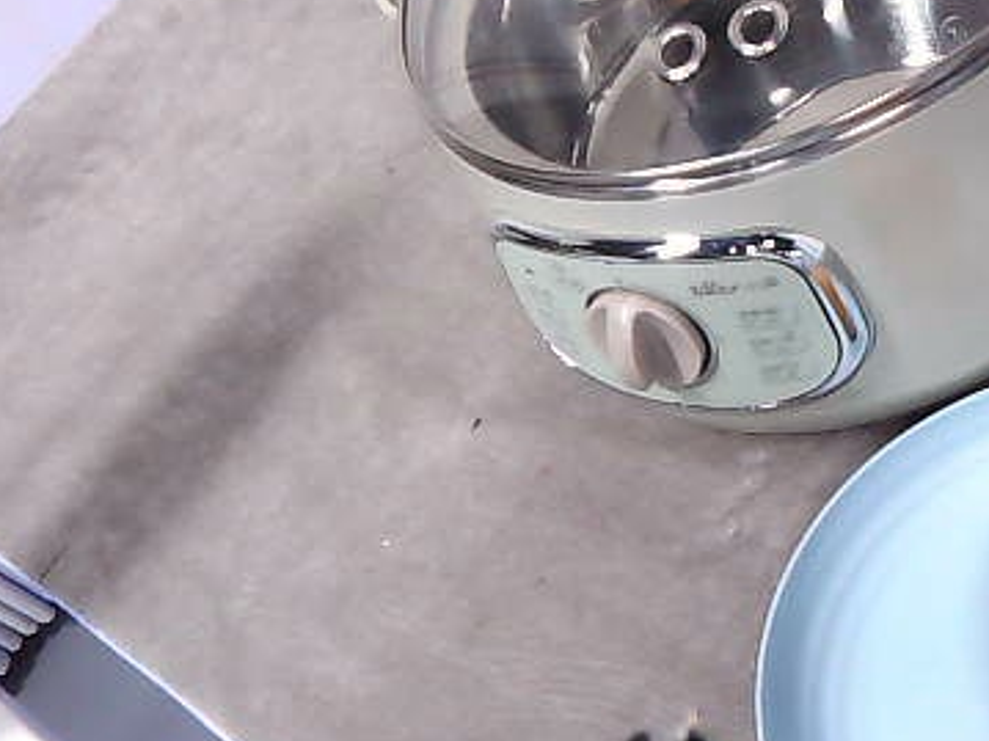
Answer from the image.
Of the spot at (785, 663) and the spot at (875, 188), the spot at (785, 663) is lower.
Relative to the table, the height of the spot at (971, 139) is one hundred fifteen millimetres.
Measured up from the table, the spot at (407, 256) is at zero millimetres.
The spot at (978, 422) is twenty-one millimetres above the table.
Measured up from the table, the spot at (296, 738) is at zero millimetres.
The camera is three hundred fifty-one millimetres above the table.
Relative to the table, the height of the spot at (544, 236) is one hundred thirteen millimetres.
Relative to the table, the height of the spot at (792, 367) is sixty-eight millimetres.
